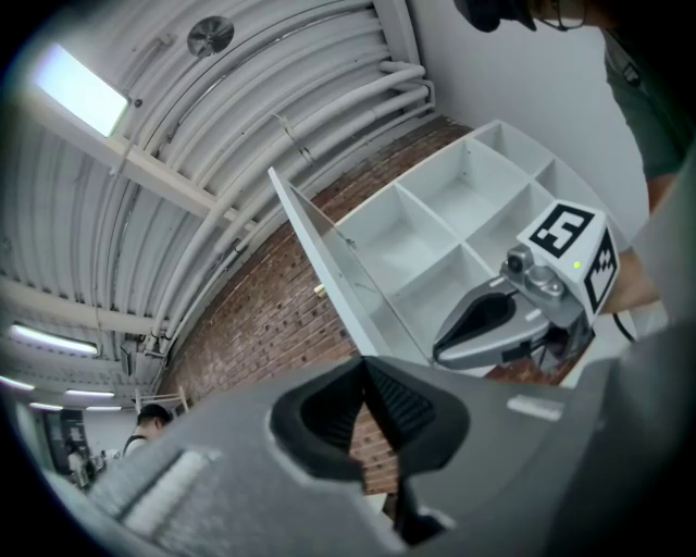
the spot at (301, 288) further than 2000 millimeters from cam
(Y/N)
N
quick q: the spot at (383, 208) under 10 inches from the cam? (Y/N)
N
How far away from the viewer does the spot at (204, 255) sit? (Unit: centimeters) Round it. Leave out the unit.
101
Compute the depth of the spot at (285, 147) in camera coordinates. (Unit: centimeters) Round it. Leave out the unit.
71
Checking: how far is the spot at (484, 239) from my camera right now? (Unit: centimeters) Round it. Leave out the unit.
59
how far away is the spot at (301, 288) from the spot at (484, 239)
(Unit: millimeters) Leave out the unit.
971
